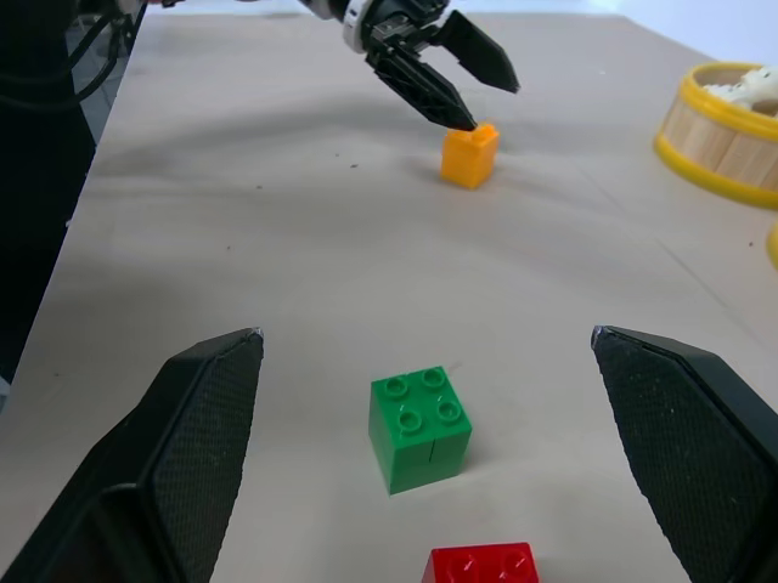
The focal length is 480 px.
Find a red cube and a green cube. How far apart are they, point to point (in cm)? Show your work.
Red cube: pixel (488, 564), depth ≈ 13.9 cm
Green cube: pixel (419, 424), depth ≈ 17.2 cm
Gap in the image plane ≈ 3.6 cm
Depth gap = 17.2 − 13.9 = 3.3 cm
Distance = √(gap in the image plane² + depth gap²) = √(3.6² + 3.3²) = 4.9 cm
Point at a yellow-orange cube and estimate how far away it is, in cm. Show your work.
Position in the image: (468, 151)
Opposite edges: (464, 186), (473, 131)
Size in the image = √((473 − 464)² + (186 − 131)²) = 56 px
Actual size ≈ 3.9 cm
Depth = focal length × actual size ÷ size in the image = 480 × 3.9 ÷ 56 = 33.4 cm
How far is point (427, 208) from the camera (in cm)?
33.2
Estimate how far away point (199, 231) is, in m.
0.298
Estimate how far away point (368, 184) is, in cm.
35.0
